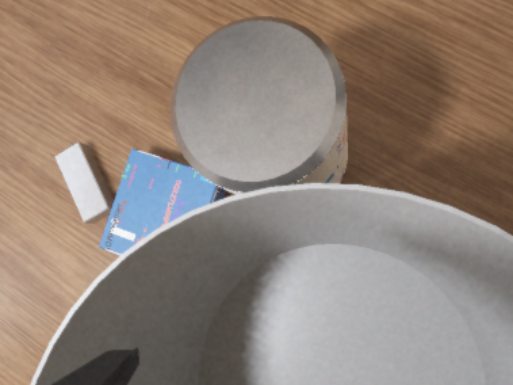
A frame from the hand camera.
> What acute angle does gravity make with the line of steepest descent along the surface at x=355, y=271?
90°
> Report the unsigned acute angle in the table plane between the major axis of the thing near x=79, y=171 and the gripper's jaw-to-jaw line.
64°
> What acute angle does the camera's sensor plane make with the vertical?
76°
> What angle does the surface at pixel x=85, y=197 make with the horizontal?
0°
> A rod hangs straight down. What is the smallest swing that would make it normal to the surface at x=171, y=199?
0°
